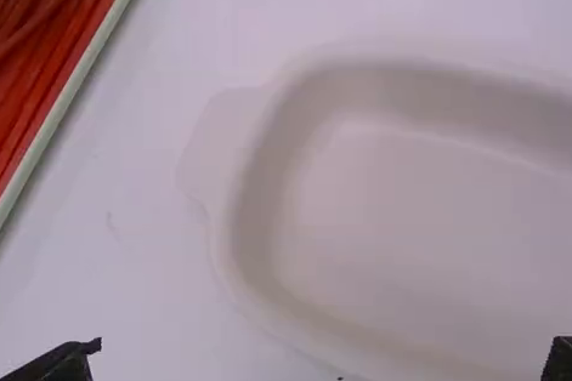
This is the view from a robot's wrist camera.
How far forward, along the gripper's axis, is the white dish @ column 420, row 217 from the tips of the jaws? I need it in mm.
136
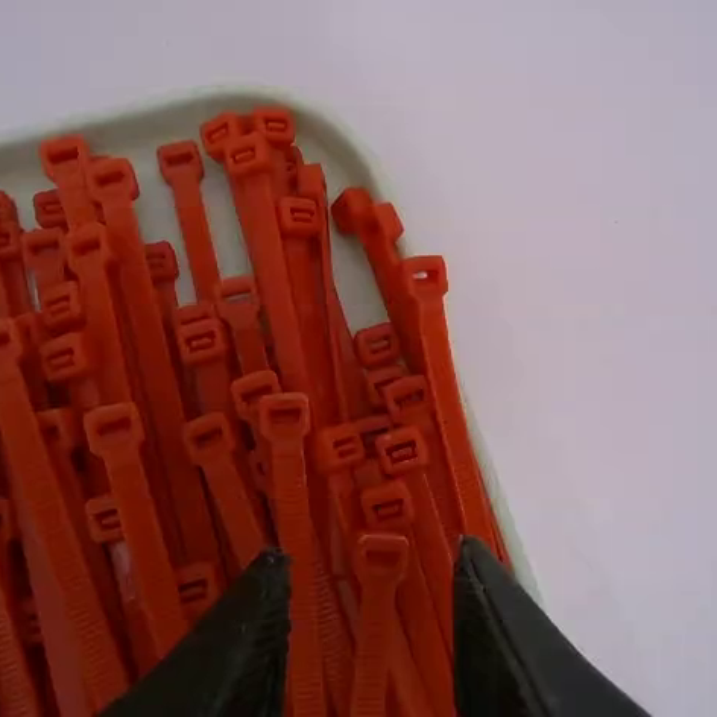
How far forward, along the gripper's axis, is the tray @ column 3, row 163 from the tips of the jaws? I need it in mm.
64
